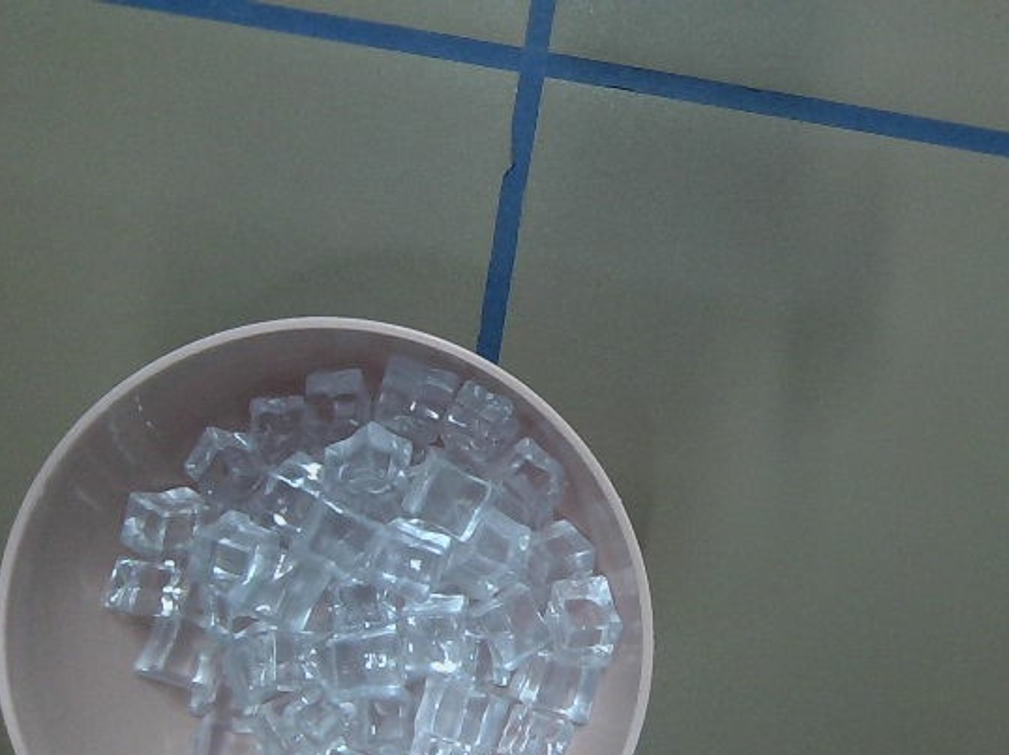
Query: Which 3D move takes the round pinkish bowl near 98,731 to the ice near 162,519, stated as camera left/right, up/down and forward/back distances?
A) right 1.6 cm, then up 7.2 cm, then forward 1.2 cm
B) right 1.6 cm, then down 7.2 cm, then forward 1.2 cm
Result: A) right 1.6 cm, then up 7.2 cm, then forward 1.2 cm
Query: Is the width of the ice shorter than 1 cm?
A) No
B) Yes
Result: A) No
